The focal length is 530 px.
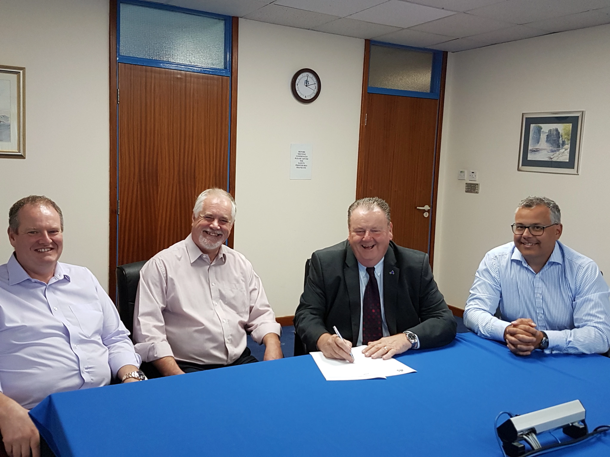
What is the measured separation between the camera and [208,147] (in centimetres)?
421

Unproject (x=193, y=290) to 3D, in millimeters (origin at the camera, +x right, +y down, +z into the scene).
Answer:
(-514, 287, 2443)

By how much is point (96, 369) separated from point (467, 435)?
1348 millimetres

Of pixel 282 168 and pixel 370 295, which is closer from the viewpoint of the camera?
pixel 370 295

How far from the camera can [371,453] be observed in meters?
1.33

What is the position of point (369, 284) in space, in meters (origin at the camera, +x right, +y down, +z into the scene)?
(0.29, 0.25, 2.35)

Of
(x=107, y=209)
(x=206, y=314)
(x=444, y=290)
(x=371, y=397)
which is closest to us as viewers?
(x=371, y=397)

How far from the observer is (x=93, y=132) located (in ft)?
12.3

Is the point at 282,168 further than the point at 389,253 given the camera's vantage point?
Yes

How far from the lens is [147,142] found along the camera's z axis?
13.0 feet

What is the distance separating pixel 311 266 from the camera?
2426mm

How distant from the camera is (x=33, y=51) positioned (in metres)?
3.49

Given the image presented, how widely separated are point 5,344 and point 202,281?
86 cm

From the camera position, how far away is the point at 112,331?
2.15 meters

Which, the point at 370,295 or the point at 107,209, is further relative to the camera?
the point at 107,209

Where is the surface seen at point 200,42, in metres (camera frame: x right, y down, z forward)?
(-0.80, -1.44, 4.09)

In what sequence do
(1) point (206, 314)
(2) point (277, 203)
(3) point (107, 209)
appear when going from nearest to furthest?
(1) point (206, 314) → (3) point (107, 209) → (2) point (277, 203)

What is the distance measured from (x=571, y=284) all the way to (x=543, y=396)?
814 mm

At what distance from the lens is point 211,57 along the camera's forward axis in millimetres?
4156

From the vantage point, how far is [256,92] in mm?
4352

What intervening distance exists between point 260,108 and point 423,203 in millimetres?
1989

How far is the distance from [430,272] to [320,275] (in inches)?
20.1

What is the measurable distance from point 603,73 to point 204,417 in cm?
399
